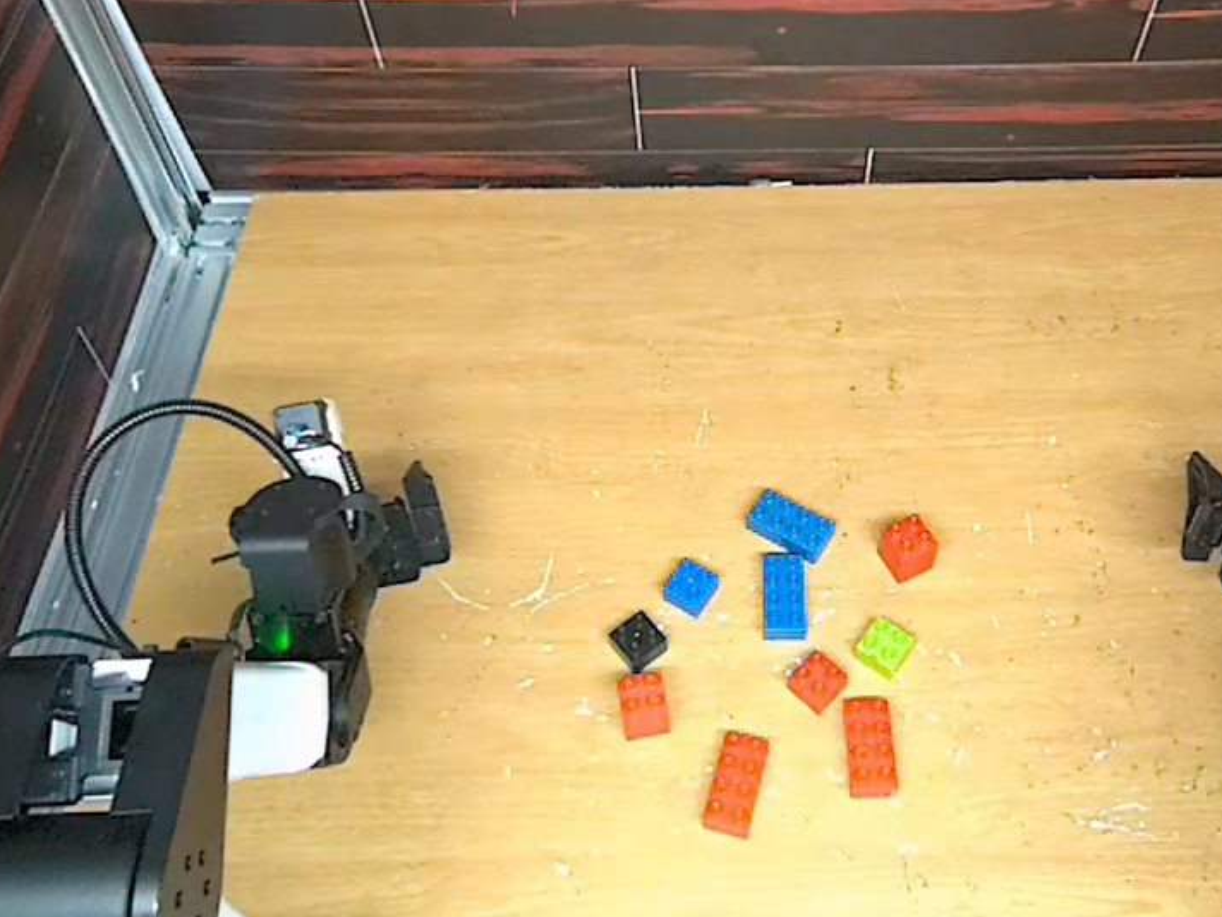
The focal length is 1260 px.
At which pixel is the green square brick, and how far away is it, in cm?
(883, 644), 92.6 cm
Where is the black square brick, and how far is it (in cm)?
(637, 637), 92.4 cm
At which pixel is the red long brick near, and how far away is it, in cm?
(728, 806), 85.3 cm
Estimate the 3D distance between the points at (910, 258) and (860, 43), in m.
0.206
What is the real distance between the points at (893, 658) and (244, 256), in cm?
72.8
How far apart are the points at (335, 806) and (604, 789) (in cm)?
18.6
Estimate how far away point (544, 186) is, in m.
1.251
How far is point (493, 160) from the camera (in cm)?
124.1
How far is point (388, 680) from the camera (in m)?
0.938
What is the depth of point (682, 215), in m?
1.229
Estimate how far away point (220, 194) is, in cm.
126.9
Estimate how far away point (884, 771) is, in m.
0.866
